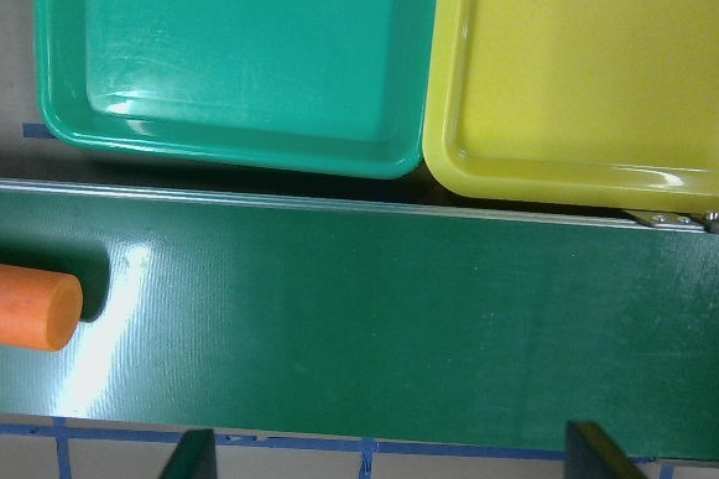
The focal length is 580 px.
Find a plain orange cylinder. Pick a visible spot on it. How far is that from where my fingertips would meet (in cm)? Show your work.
Where the fingertips would meet: pixel (386, 438), depth ≈ 16.0 cm
Plain orange cylinder: pixel (4, 305), depth ≈ 31.4 cm
Forward = object depth - fingertip depth = 31.4 - 16.0 = 15.4 cm
Right of the fingertips ≈ -19.8 cm
Down from the fingertips ≈ -1.7 cm
Total distance = sqrt(forward^2 + right^2 + down^2) = sqrt(15.4^2 + (-19.8)^2 + (-1.7)^2) = 25.1 cm
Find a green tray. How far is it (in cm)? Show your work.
Pixel: (265, 51)
Opposite edges: (37, 56), (428, 56)
Span in the image = 428 - 37 = 391 px
Actual span ≈ 24.4 cm
Depth = focal length * actual span / span in the image = 580 * 24.4 / 391 = 36.2 cm
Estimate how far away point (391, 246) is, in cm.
33.6
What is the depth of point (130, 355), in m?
0.359
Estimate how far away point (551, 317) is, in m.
0.344
